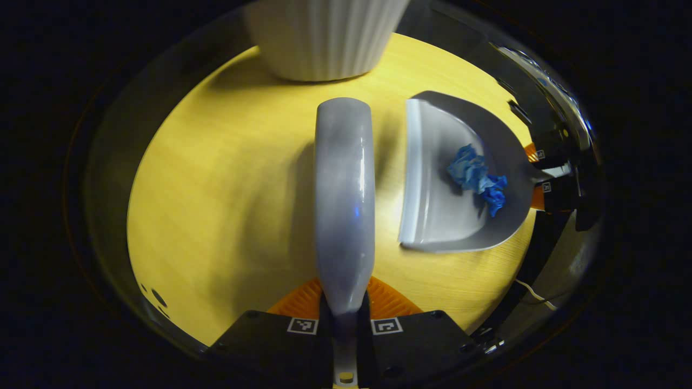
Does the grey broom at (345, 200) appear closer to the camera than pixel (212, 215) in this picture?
Yes.

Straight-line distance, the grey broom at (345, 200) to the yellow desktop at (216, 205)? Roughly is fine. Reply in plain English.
Straight line: 156 millimeters.

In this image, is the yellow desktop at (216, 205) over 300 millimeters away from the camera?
No.

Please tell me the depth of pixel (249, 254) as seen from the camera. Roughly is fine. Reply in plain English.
Its depth is about 149 millimeters.

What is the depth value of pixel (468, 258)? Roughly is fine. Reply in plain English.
The depth is 164 millimeters.

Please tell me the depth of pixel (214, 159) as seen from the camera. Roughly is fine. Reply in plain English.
It's 159 millimeters away.

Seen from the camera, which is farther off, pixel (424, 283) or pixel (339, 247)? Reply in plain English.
Pixel (424, 283), by depth.

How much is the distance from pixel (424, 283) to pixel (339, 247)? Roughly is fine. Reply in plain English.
Somewhere around 145 millimeters.

